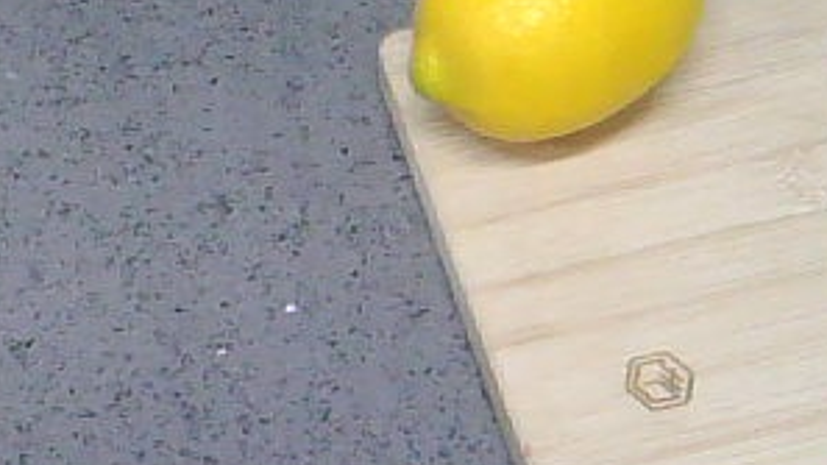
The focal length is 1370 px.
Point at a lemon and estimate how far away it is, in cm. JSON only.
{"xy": [561, 4], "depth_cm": 35.9}
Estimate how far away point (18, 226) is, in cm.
43.3
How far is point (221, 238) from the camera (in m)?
0.423
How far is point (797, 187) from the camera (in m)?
0.386
